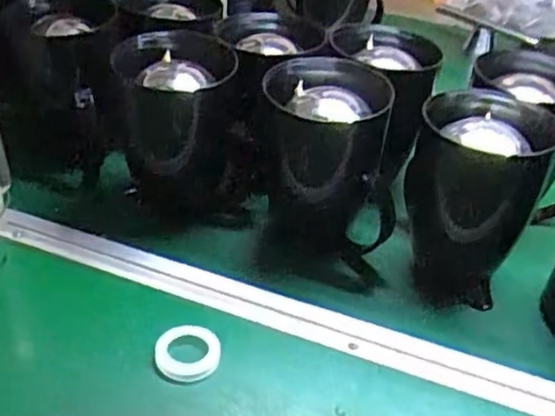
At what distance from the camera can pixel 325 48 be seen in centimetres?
75.8

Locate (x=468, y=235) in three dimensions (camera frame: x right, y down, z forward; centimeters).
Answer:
(19.7, 2.8, 70.2)

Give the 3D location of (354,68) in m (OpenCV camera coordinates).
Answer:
(0.085, -0.155, 0.754)

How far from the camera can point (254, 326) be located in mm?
666

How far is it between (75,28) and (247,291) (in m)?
0.359

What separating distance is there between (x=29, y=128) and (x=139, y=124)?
16.2cm

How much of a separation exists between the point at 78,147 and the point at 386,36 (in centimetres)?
39.7

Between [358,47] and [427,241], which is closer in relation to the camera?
[427,241]

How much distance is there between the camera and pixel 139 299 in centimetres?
68.8

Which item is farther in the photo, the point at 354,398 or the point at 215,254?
the point at 215,254

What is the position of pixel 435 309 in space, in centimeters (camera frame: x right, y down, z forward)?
(16.8, 10.8, 72.5)

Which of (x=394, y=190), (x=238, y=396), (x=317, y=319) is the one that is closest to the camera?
(x=238, y=396)

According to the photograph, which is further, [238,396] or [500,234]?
[500,234]

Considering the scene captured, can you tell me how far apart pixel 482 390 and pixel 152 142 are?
448 millimetres

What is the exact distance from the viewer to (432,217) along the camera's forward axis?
2.296 feet

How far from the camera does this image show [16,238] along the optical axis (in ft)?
2.385

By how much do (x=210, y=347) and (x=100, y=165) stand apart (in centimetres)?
31.6

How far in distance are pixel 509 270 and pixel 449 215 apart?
8.8 centimetres

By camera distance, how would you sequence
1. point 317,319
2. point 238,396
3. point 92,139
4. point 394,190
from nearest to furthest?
point 238,396, point 317,319, point 394,190, point 92,139

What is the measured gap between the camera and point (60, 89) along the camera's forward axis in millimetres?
813

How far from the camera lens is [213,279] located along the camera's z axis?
70.1 centimetres

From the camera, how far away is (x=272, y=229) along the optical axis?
0.830 meters

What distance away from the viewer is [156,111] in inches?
29.09
